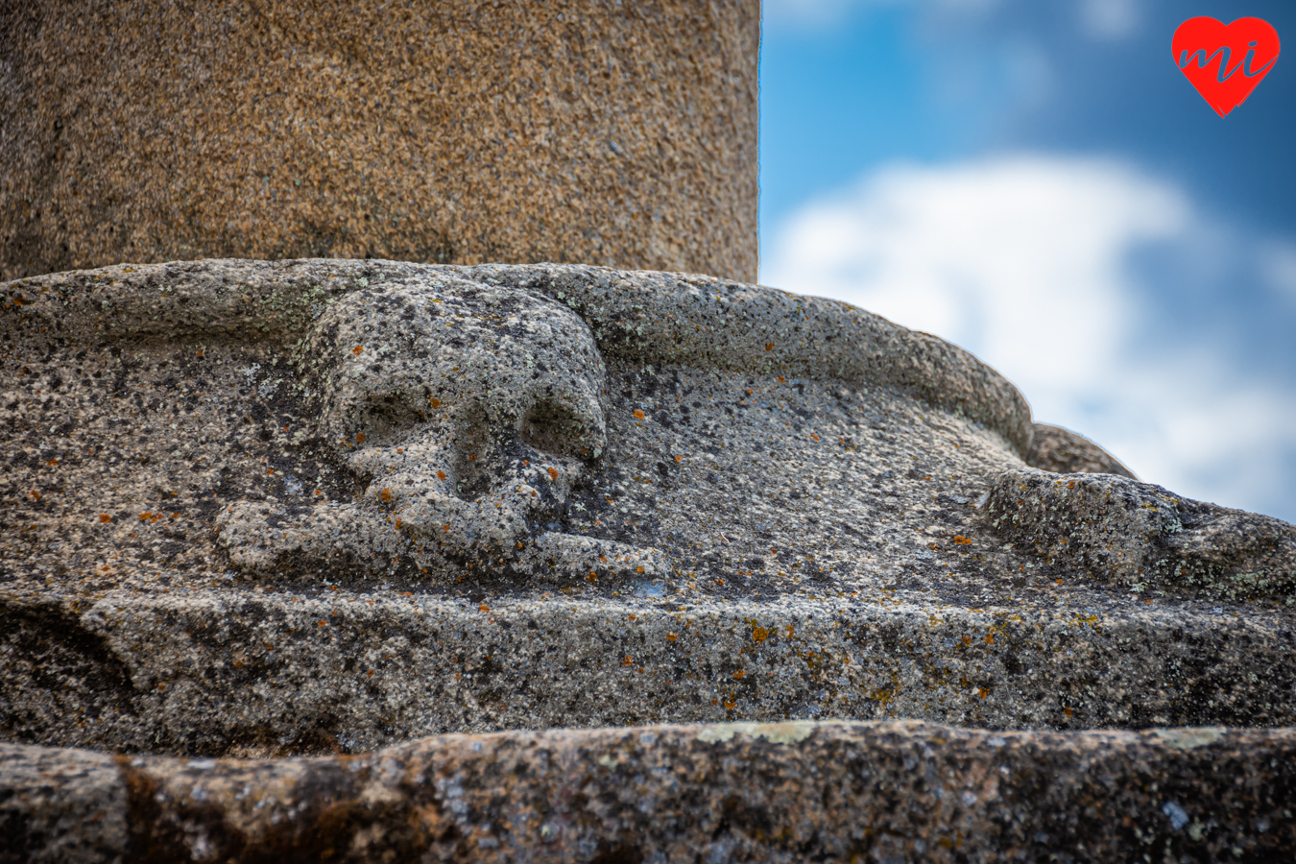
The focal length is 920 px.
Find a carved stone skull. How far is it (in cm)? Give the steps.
Location: (450, 429)
Edge pixels: (221, 522), (606, 374)
Size in the image = √((606 - 221)² + (522 - 374)²) = 412 px
True size ≈ 19.0 cm
Depth = focal length × true size / size in the image = 920 × 19.0 / 412 = 42.4 cm
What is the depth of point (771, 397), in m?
0.52
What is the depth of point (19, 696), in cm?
35.3
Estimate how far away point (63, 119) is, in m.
0.57
